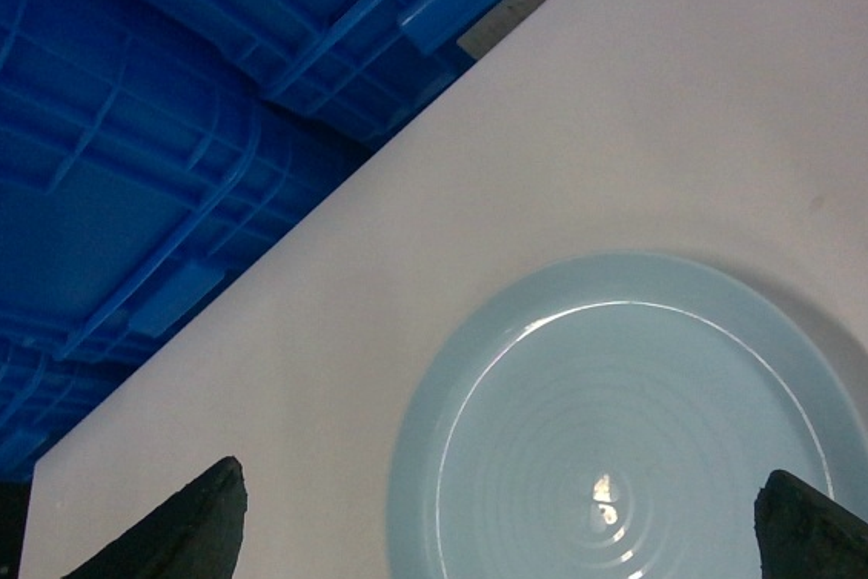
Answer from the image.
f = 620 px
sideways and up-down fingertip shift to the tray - 2.3 inches right, then 3.4 inches down
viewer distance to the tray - 8.9 inches
